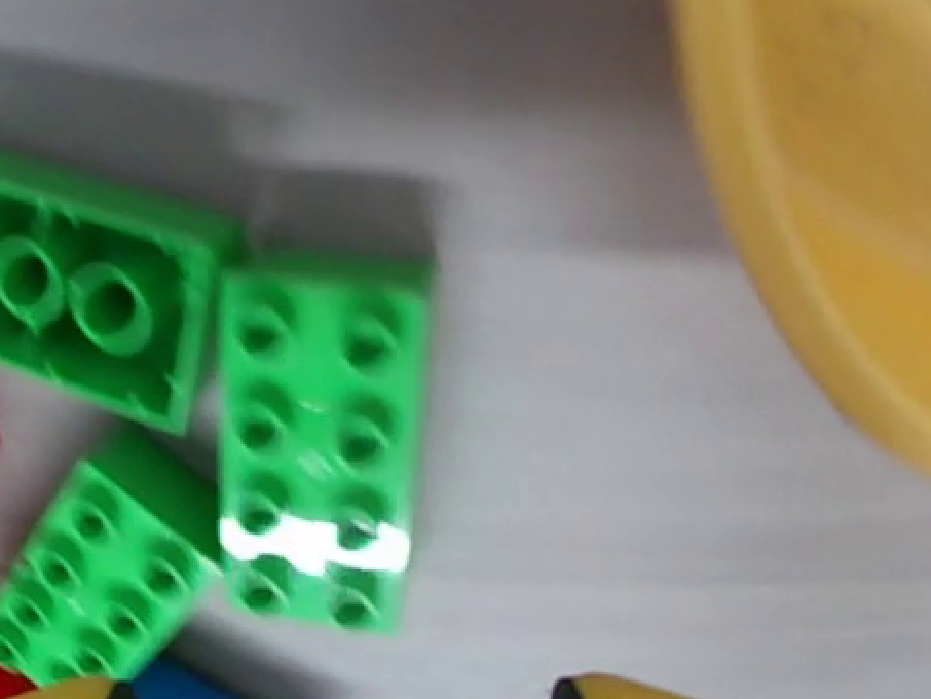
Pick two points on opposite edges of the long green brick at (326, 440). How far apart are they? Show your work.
Actual span ≈ 3.1 cm
Edge pixels: (220, 434), (423, 446)
Apparent span = sqrt((423 - 220)^2 + (446 - 434)^2) = 203 px
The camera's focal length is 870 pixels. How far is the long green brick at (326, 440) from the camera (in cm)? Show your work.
Distance from the camera = focal length * actual span / apparent span = 870 * 3.1 / 203 = 13.3 cm
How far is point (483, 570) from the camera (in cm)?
15.9
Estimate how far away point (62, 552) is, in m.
0.150
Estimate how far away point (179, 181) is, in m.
0.147
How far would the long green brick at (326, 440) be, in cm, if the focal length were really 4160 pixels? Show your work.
Distance from the camera = focal length * actual span / apparent span = 4160 * 3.1 / 203 = 63.5 cm
